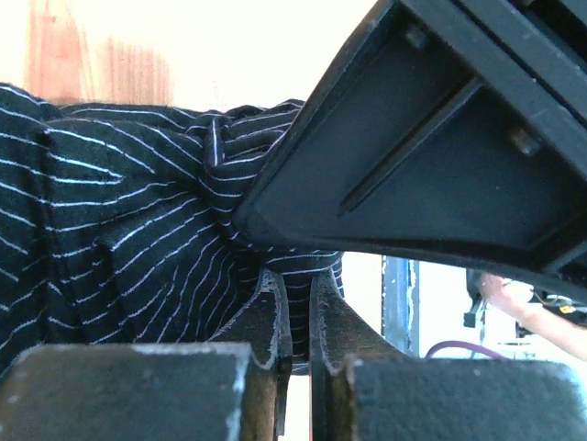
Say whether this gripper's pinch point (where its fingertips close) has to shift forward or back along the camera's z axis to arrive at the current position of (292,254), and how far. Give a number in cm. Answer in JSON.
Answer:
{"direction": "back", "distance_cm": 2.4}

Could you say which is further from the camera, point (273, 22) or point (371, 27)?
point (273, 22)

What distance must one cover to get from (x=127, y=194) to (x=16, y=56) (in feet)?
0.13

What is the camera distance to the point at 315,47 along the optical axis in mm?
225

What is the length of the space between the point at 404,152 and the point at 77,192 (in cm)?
7.6

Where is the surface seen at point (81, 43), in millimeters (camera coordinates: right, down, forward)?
(-56, -47, 106)

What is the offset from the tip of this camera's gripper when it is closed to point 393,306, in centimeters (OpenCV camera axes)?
(8.9, 6.0, 21.0)

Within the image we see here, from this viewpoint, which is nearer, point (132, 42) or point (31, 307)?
point (31, 307)

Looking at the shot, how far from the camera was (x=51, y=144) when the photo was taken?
89 mm

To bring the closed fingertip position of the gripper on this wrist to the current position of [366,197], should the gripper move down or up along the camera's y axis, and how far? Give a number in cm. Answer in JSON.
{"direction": "up", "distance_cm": 2.5}

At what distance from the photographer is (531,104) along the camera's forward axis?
0.221 ft

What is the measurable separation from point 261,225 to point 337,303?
0.03 m

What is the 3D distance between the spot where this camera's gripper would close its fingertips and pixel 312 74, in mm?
123

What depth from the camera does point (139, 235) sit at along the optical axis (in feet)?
0.35

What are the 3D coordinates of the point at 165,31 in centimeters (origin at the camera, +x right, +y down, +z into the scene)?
(-4.2, -6.2, 13.0)

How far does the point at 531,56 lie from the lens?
0.07m

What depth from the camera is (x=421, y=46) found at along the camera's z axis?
0.267 ft

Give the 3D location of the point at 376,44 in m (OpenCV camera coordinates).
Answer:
(0.017, -0.036, 0.081)

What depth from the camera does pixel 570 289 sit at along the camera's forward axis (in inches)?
3.18

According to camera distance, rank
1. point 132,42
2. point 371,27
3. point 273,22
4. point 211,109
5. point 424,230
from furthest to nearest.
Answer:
1. point 273,22
2. point 211,109
3. point 132,42
4. point 424,230
5. point 371,27

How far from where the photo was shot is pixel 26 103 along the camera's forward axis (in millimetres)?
89

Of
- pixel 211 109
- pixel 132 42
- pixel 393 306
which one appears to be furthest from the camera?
pixel 393 306

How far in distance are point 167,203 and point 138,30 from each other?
0.05 meters

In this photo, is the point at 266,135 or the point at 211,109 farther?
the point at 211,109

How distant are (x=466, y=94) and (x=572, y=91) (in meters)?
0.02

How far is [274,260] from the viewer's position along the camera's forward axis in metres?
0.13

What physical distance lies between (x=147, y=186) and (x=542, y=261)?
0.333ft
